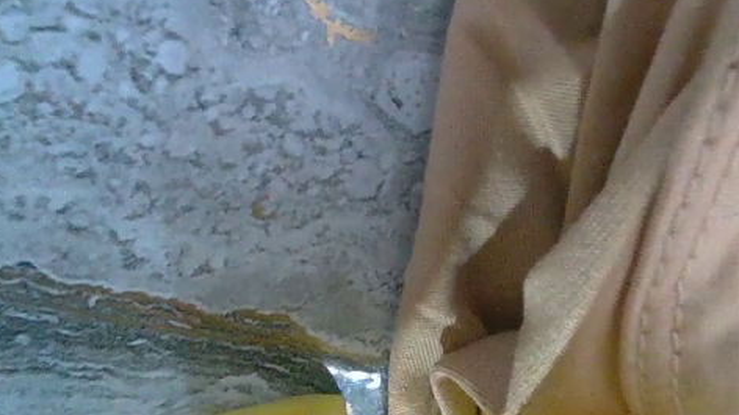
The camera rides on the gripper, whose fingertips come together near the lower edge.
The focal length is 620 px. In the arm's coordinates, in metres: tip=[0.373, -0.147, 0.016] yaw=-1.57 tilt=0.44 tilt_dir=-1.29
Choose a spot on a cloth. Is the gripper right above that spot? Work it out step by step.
Cloth: pixel (652, 241)
Spot straight below the gripper: (406, 410)
Gap right in the picture ≈ 0.020 m
Gap up in the picture ≈ 0.034 m
Picture right, in the arm's axes = (cos(yaw), sin(yaw)) = (cos(-1.57), sin(-1.57)) = (0.001, -1.000)
Picture up, in the arm's axes = (-sin(yaw), cos(yaw)) = (1.000, 0.001)
Move = gap right × picture right + gap up × picture up = 0.020 × (0.001, -1.000) + 0.034 × (1.000, 0.001) = (0.034, -0.020) m
Goal = tip + move = (0.373, -0.147) + (0.034, -0.020) = (0.407, -0.167) m
Length of the move = √(0.034² + (-0.020)²) = 0.039 m
Lined up (within 0.02 m)? 0.039 ≥ 0.02, so no
